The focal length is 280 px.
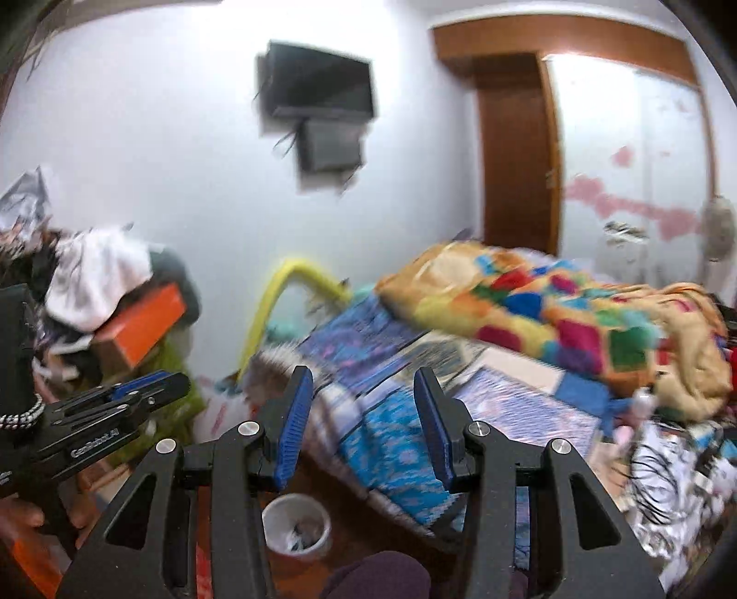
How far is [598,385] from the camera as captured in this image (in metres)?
0.474

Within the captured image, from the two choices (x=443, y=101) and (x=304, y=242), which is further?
(x=443, y=101)

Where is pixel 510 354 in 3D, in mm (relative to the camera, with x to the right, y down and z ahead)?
(385, 127, 648)

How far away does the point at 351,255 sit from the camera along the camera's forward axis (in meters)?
1.735

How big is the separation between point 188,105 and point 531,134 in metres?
2.865

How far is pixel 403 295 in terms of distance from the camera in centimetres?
97.6

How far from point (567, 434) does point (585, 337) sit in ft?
1.004

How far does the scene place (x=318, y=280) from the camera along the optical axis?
1.532 m

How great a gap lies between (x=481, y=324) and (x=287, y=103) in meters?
1.246

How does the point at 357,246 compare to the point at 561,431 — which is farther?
the point at 357,246

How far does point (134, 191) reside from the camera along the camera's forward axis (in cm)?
78.4

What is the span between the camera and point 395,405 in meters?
0.563

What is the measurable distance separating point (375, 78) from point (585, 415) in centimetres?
207.2

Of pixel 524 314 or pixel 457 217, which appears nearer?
pixel 524 314

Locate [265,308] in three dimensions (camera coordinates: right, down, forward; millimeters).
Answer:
(-461, 20, 1334)

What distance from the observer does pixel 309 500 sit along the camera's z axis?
0.610m

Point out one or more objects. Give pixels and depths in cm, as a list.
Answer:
- colourful patchwork blanket [553, 314]: 67.0 cm
- orange box [148, 323]: 56.0 cm
- white waste bin [297, 525]: 66.3 cm

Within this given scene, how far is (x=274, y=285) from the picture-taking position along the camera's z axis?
134.7cm
